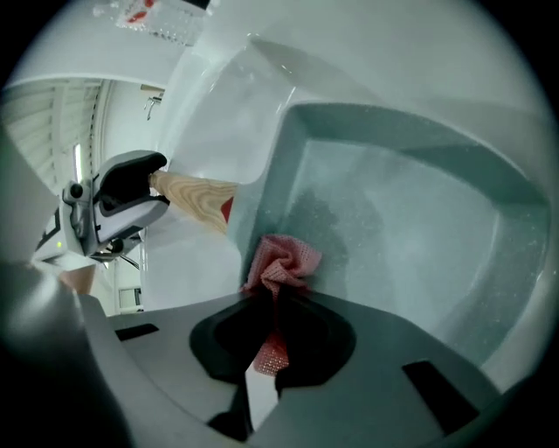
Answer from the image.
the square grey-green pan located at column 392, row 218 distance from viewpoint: 7.4 cm
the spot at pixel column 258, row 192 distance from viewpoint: 8.2 cm
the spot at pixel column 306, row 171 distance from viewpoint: 10.1 cm
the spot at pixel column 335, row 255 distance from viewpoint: 9.4 cm
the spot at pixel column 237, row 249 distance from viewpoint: 9.2 cm
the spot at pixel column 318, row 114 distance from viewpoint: 6.8 cm
